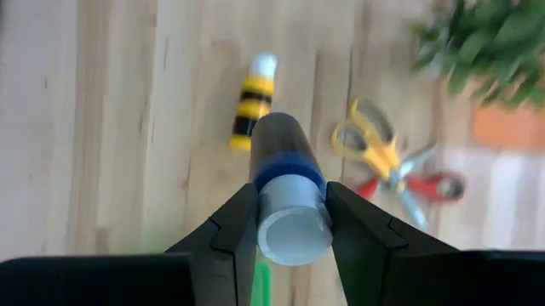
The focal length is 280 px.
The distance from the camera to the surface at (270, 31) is 313 mm.
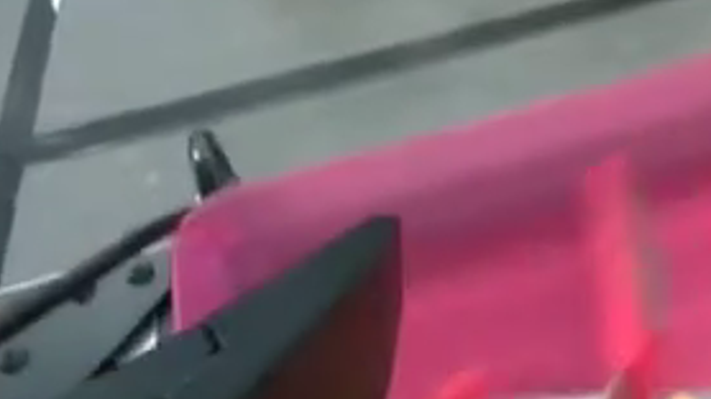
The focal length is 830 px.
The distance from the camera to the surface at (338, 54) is 1805 mm.
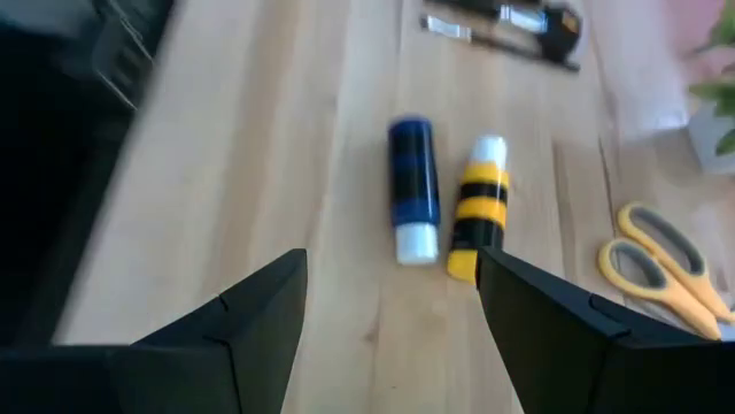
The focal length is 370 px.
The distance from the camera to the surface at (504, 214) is 248 mm.
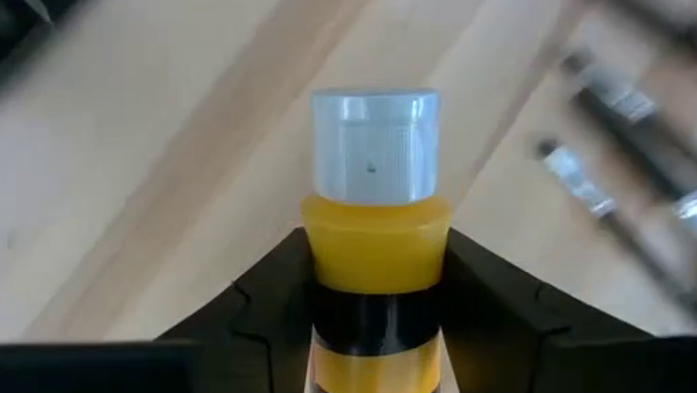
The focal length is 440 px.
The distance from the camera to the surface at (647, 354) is 42 mm.
